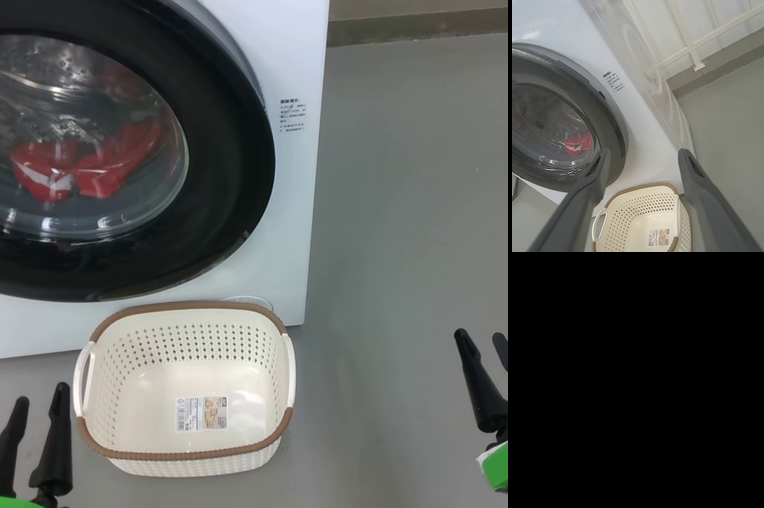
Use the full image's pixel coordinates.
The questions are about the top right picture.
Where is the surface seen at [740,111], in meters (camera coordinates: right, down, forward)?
(0.466, -0.063, 0.766)

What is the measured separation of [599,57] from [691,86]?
3.013 ft

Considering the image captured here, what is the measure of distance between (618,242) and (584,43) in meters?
0.61

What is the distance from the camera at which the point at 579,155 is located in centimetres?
60.0

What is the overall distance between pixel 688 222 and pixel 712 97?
0.72 metres

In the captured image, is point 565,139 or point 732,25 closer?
point 565,139

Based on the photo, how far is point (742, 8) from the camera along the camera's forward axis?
981 millimetres

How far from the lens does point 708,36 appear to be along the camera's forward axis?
1.04 meters

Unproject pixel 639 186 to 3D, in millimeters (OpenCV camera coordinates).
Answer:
(3, 212, 592)

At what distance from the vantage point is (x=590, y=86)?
35.5 centimetres

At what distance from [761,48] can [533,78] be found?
1.21m

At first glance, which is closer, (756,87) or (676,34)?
(756,87)

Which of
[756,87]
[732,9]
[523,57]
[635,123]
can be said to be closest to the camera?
[523,57]

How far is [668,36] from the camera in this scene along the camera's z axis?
3.600 ft

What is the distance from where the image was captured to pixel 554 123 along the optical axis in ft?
1.90

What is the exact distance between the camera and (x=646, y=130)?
1.488 feet

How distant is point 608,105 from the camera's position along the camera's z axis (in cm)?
37.8

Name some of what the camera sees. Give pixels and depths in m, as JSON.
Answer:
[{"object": "small dark notch", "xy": [601, 94], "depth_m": 0.373}, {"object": "printed text", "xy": [614, 82], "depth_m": 0.384}]
